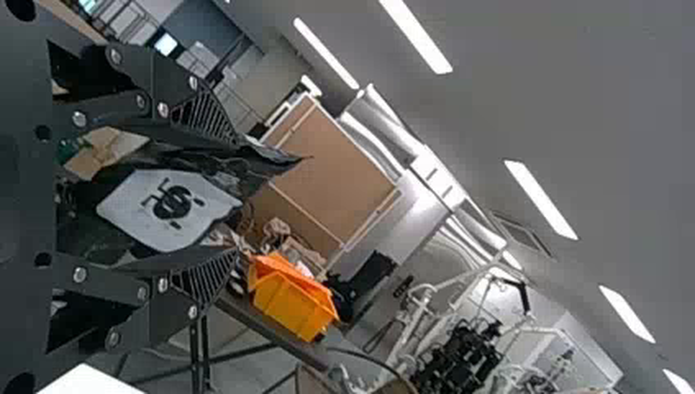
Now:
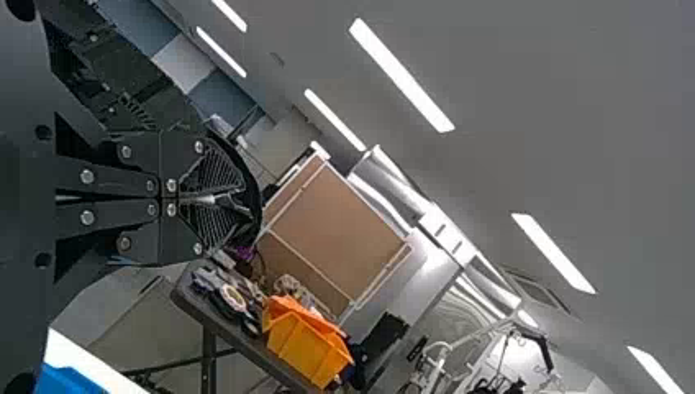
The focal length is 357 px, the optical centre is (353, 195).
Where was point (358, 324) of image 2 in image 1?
[347, 264]
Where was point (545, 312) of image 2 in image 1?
[527, 254]
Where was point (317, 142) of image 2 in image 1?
[307, 76]
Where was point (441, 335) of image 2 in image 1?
[428, 274]
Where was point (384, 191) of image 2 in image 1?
[377, 132]
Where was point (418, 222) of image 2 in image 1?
[410, 165]
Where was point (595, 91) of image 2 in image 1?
[609, 37]
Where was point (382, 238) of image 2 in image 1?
[373, 182]
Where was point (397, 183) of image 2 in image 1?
[390, 124]
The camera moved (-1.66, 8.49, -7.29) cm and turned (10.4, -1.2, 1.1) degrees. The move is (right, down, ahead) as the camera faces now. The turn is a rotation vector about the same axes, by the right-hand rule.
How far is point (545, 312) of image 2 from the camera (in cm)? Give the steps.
Same point in image 1: (527, 254)
Lens distortion: small
Without the rotation = (527, 254) rotated by (-10.4, 1.2, -1.1) degrees = (547, 321)
Disparity in y = 321 - 312 = 9 px, too small to triangulate
Depth ≈ 533.7 cm
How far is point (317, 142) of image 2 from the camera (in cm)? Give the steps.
Same point in image 1: (307, 76)
Lens distortion: small
Without the rotation = (307, 76) rotated by (-10.4, 1.2, -1.1) degrees = (315, 146)
Disparity in y = 146 - 142 = 4 px, too small to triangulate
Depth ≈ 611.2 cm
